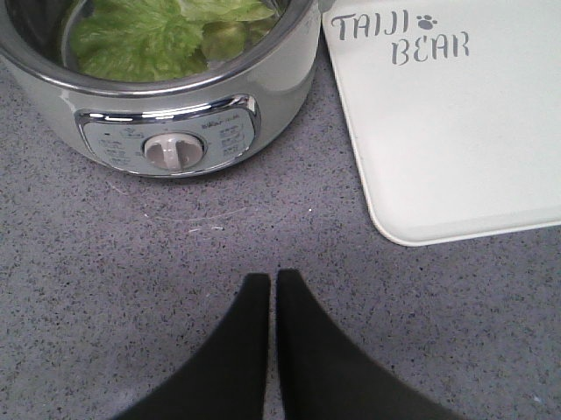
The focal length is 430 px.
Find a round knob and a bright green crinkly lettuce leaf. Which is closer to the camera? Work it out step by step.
Round knob: pixel (173, 152), depth ≈ 27.9 cm
Bright green crinkly lettuce leaf: pixel (138, 39), depth ≈ 34.6 cm
Compare the depths: 27.9 < 34.6
Closer to the camera: round knob
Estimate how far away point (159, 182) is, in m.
0.376
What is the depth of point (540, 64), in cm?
42.1
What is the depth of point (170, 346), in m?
0.326
